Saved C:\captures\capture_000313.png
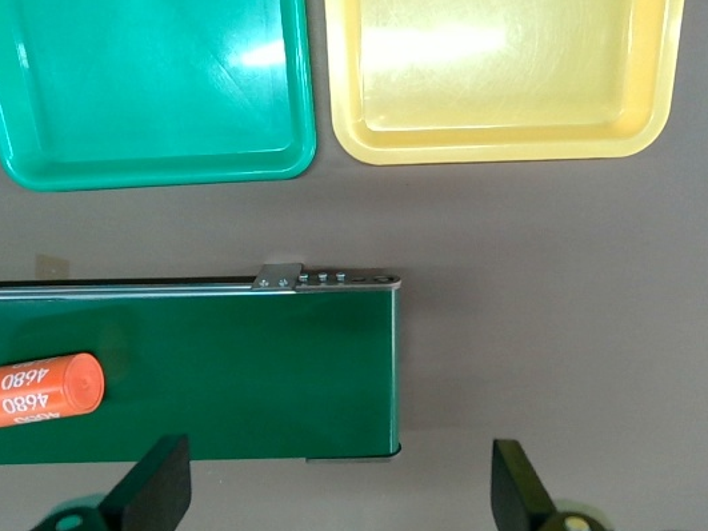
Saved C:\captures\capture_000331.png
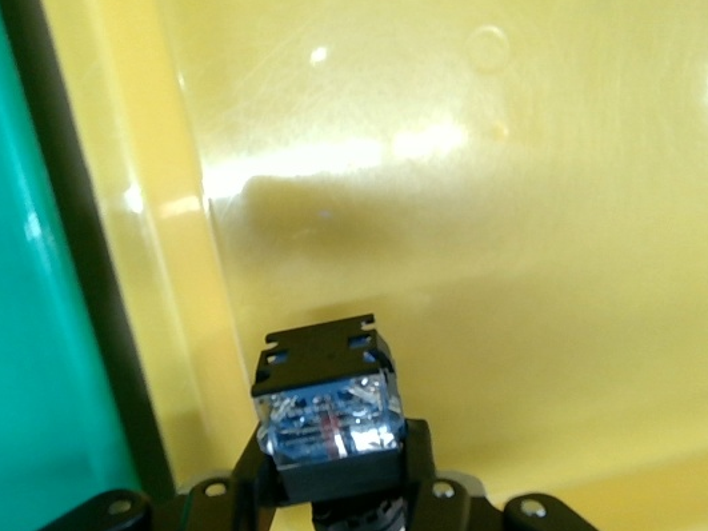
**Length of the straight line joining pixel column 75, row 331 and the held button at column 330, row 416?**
Looks like 9.4 centimetres.

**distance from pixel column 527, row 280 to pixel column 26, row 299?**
Around 18.3 centimetres, point to point.

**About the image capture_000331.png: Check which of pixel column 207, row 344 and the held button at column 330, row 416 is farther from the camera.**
Pixel column 207, row 344 is deeper.

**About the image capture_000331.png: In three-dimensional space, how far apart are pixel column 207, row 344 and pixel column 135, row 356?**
Approximately 2.9 centimetres.

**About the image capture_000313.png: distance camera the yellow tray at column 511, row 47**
40.7 centimetres.

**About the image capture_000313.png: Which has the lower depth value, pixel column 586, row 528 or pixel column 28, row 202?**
It's pixel column 586, row 528.

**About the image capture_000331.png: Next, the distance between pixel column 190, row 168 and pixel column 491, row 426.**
About 14.8 centimetres.

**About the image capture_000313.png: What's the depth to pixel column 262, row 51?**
The depth is 41.3 centimetres.

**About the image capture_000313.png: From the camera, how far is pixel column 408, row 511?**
That's 53.7 centimetres.

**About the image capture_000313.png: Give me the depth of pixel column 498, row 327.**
Looks like 47.5 centimetres.

